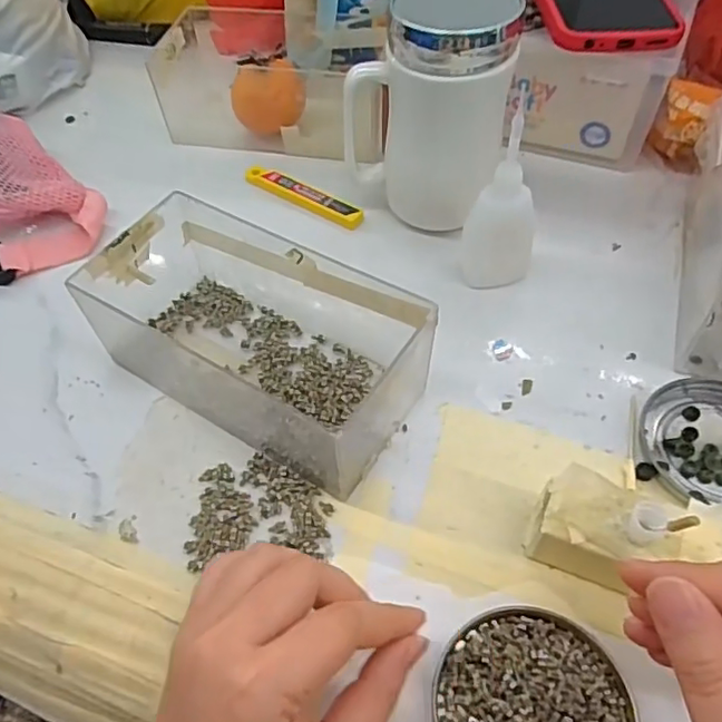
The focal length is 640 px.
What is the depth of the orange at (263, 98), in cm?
50.2
